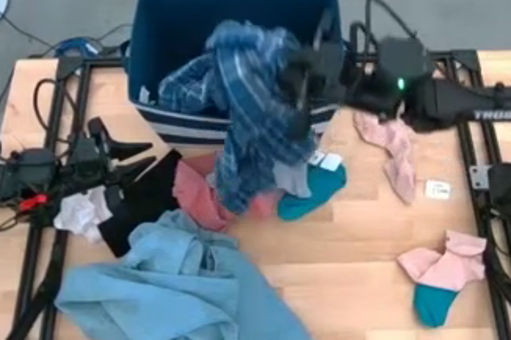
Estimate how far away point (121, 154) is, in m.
0.92
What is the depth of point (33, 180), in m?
0.79
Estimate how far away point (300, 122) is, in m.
0.66
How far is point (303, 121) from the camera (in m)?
0.66
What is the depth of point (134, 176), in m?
0.90
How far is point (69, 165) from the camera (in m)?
0.87
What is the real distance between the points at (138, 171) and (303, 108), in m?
0.38
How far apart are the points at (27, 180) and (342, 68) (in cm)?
51.9
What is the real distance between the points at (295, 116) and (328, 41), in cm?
13.1
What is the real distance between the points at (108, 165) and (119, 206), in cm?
9.7
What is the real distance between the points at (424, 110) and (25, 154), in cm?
61.4
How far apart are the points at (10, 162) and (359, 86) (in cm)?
55.7
